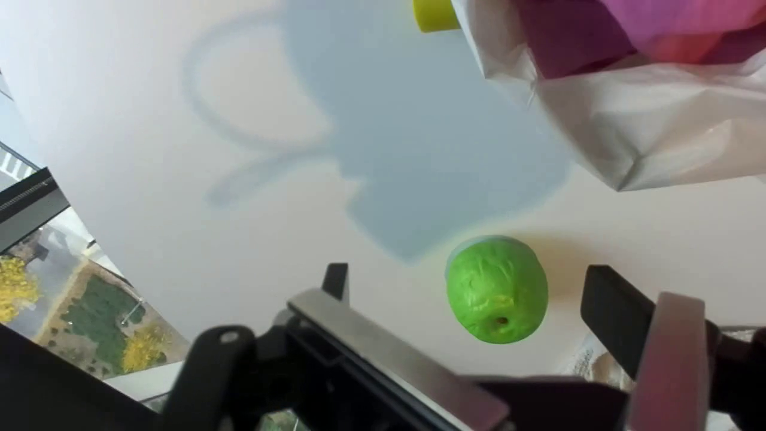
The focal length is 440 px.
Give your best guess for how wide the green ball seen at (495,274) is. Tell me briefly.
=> Probably around 3.0 inches.
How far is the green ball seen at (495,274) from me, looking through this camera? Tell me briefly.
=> I'd estimate 13.0 inches.
